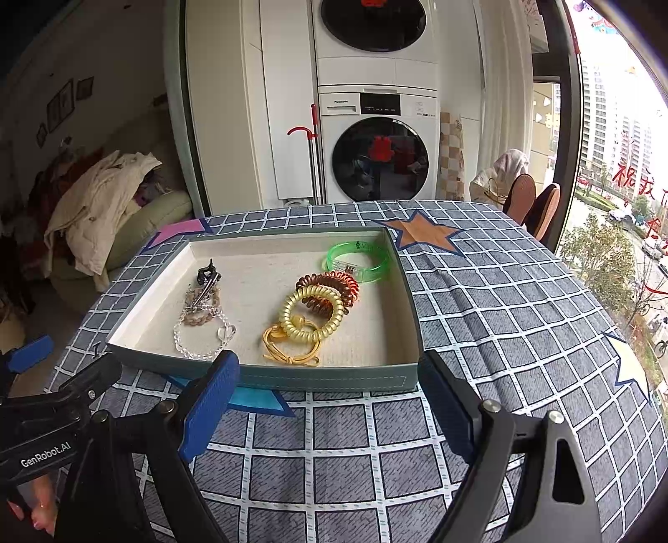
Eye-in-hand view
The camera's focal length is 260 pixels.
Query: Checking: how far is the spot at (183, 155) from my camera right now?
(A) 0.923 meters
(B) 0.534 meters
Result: A
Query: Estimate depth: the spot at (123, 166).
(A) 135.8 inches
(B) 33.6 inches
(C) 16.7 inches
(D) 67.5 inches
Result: B
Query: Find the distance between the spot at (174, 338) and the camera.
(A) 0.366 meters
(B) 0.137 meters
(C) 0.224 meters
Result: C
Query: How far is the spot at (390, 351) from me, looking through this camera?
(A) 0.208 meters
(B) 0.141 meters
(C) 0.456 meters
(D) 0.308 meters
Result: A
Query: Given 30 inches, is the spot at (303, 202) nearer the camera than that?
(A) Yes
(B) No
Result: B
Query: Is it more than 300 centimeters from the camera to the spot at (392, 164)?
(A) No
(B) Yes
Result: A
